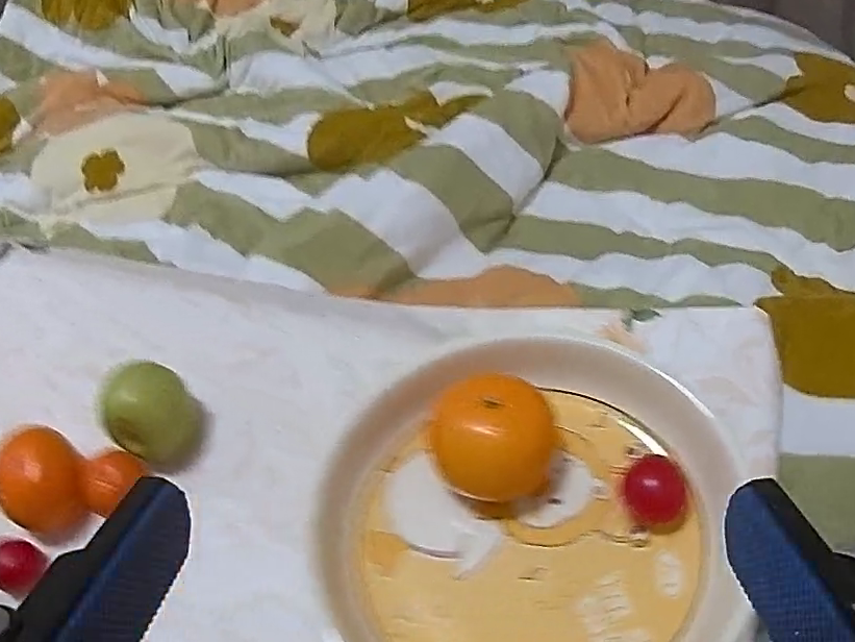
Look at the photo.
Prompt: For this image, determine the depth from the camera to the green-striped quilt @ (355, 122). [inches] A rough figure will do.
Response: 30 in

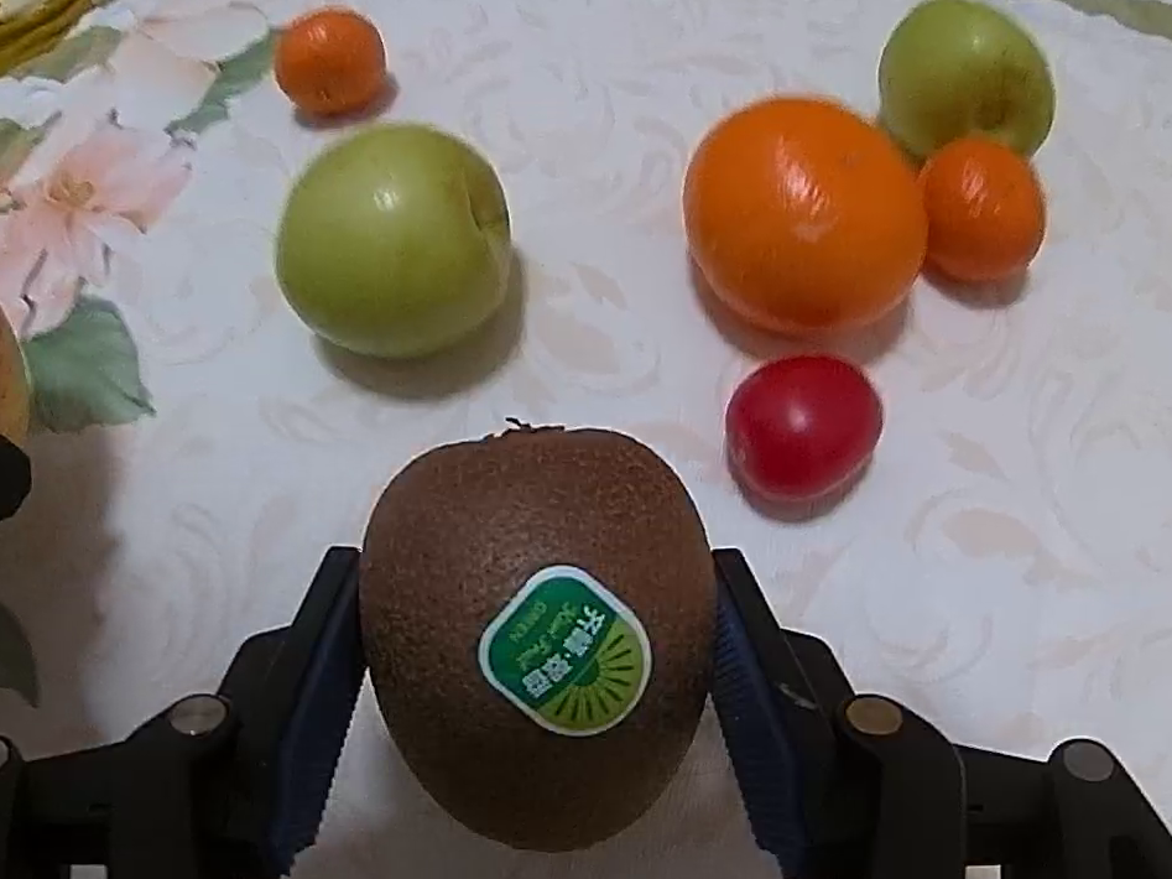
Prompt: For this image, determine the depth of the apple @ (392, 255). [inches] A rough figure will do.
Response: 6 in

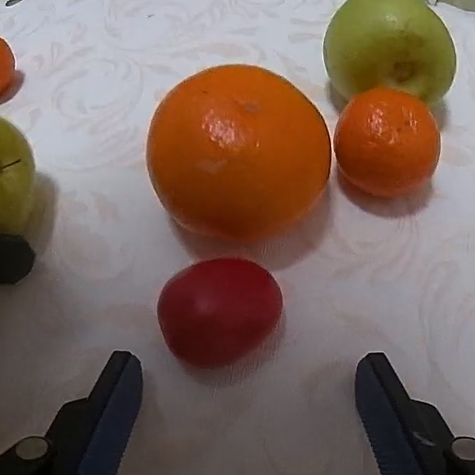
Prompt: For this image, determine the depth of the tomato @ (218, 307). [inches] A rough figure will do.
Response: 4 in

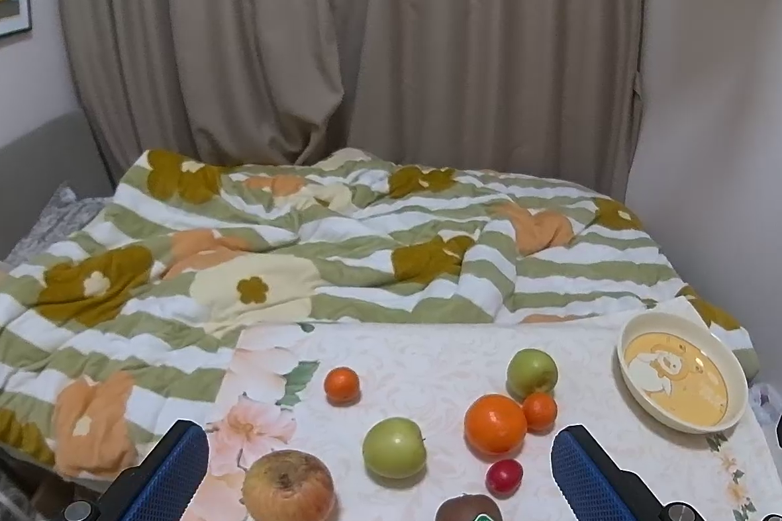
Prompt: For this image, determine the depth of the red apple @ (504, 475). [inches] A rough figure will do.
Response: 12 in

